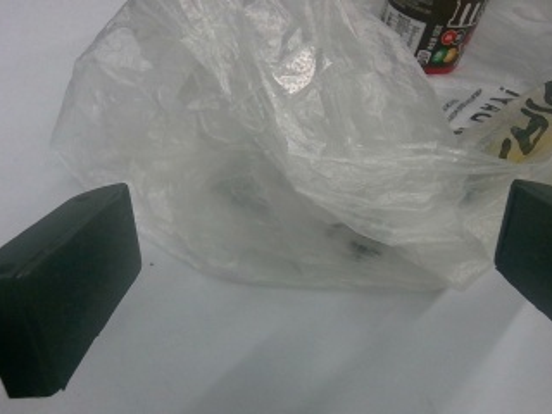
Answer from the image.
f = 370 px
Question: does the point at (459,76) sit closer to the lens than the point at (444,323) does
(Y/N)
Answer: N.

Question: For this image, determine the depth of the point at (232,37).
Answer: About 3.7 in.

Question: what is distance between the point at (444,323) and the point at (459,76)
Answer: About 7.4 in.

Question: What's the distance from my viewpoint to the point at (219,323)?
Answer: About 5.5 in.

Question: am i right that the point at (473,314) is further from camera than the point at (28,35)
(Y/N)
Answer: N.

